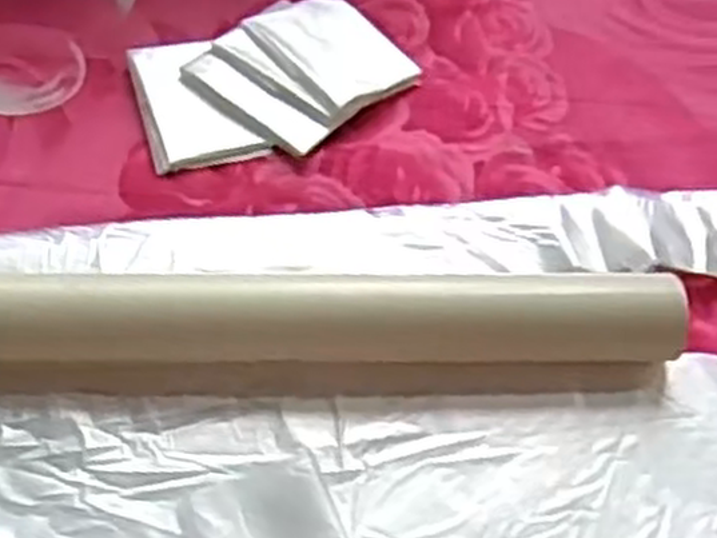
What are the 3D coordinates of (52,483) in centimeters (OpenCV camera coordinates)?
(-13.1, 9.1, 42.7)

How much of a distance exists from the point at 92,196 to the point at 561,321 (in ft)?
0.769

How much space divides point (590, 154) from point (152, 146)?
22.8 cm

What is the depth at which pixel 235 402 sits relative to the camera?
457 millimetres

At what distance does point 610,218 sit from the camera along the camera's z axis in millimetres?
520

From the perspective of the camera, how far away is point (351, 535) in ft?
1.403

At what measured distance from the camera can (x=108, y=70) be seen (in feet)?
1.813

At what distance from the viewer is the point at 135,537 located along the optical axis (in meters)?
0.421

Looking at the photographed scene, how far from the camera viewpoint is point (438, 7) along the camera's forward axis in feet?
1.972

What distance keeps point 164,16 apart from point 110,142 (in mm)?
97

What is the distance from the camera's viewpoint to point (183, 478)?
1.428 ft

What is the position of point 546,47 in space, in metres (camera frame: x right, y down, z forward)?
(0.104, -0.126, 0.590)

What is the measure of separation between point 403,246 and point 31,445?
198 millimetres

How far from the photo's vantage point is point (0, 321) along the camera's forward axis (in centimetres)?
45.2

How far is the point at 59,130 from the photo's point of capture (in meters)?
0.527

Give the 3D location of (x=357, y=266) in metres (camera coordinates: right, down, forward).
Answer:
(-0.003, -0.002, 0.496)

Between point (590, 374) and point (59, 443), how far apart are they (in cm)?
23.8
